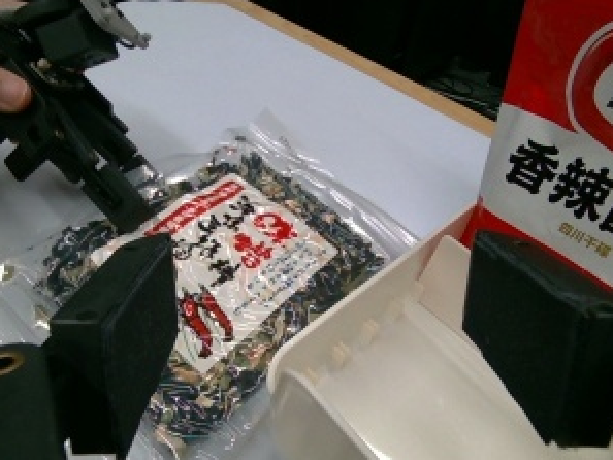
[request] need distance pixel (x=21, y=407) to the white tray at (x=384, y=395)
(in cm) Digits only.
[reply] 22.2
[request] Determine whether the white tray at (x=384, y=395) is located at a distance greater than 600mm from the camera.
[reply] no
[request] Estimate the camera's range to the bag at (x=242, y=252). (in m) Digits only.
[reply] 0.289
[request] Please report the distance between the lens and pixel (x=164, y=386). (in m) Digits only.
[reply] 0.222
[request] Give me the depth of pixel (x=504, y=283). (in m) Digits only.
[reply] 0.086
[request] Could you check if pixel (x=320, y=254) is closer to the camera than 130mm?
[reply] no
